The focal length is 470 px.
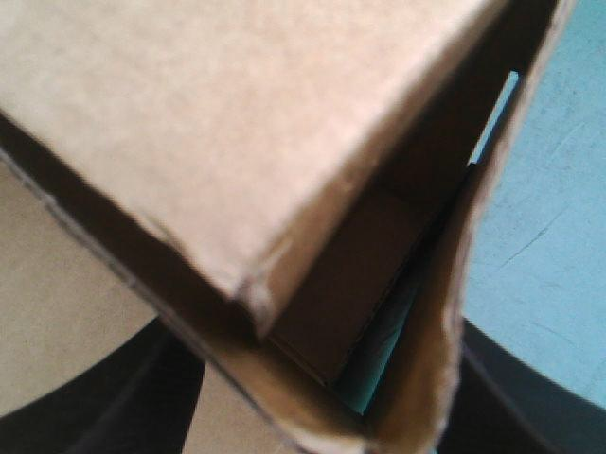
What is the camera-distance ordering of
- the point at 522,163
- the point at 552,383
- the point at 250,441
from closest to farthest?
1. the point at 552,383
2. the point at 250,441
3. the point at 522,163

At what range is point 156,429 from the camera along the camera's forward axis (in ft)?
0.287

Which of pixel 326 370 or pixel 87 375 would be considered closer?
pixel 87 375

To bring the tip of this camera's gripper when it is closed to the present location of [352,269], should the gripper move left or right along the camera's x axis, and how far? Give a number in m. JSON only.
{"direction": "right", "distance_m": 0.024}

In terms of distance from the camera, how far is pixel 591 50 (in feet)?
0.869

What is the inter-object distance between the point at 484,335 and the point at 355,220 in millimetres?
150

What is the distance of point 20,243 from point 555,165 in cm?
29.2

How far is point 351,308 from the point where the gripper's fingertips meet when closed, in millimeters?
114

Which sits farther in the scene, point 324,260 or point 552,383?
point 324,260

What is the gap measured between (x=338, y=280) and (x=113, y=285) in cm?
11.8

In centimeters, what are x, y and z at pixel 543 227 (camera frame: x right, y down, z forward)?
(12.1, 1.1, 23.7)

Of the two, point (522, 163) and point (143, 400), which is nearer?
point (143, 400)

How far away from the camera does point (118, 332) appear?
239 mm

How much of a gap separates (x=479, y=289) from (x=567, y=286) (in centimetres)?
4.1

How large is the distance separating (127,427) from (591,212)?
0.239 meters

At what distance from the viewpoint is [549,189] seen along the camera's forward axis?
0.243 metres

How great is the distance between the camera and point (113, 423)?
0.222ft

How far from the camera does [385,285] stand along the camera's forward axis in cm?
23.4

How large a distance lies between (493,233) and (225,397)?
6.10 inches

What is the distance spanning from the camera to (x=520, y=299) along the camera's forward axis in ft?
0.744

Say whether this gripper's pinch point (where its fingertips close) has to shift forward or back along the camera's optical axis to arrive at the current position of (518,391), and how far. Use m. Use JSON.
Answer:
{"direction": "back", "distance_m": 0.046}

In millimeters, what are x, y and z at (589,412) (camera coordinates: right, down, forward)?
(43, 31, 70)

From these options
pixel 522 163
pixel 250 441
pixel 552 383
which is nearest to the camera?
pixel 552 383

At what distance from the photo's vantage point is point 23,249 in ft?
0.857

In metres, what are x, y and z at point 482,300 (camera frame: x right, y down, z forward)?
(0.088, 0.046, 0.229)

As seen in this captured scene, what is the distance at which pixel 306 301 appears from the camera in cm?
23.5

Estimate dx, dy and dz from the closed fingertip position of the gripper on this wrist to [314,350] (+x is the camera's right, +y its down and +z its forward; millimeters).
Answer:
(5, 38, 105)
